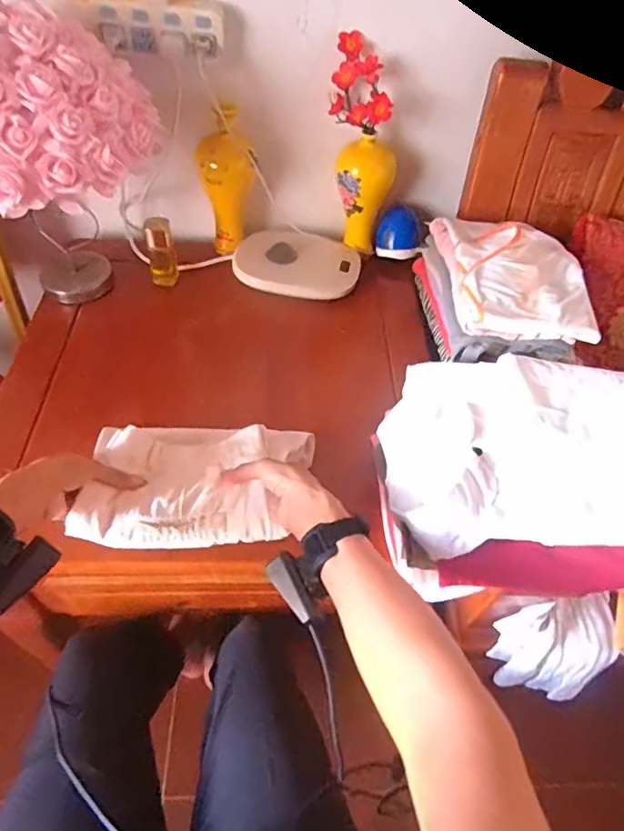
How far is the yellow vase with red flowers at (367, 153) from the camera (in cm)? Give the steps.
Endpoints: (354, 29), (371, 254)
True size ≈ 38.0 cm
Apparent size = √((371 - 354)² + (254 - 29)²) = 226 px
Focal length ≈ 530 px
Distance from the camera = focal length · true size / apparent size = 530 · 38.0 / 226 = 89.1 cm
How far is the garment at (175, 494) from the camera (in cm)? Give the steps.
Endpoints: (92, 455), (314, 452)
True size ≈ 26.0 cm
Apparent size = √((314 - 92)² + (455 - 452)²) = 222 px
Distance from the camera = focal length · true size / apparent size = 530 · 26.0 / 222 = 62.1 cm
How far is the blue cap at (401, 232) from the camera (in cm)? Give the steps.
Endpoints: (399, 204), (399, 260)
True size ≈ 10.4 cm
Apparent size = 260 - 204 = 56 px
Distance from the camera = focal length · true size / apparent size = 530 · 10.4 / 56 = 98.4 cm
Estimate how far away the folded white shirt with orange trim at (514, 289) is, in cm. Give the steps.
Endpoints: (430, 223), (599, 341)
True size ≈ 29.0 cm
Apparent size = √((599 - 430)² + (341 - 223)²) = 206 px
Distance from the camera = focal length · true size / apparent size = 530 · 29.0 / 206 = 74.6 cm
